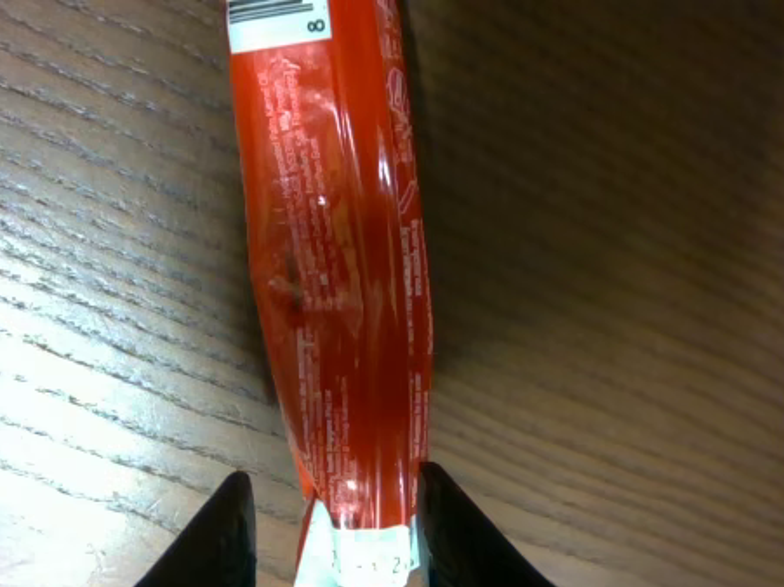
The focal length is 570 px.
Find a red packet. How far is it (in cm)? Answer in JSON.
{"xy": [317, 51], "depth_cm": 8.0}
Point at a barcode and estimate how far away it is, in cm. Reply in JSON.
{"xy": [285, 28], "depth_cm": 7.9}
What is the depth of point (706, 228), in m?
0.116
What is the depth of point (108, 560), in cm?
12.1
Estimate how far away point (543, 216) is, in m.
0.109
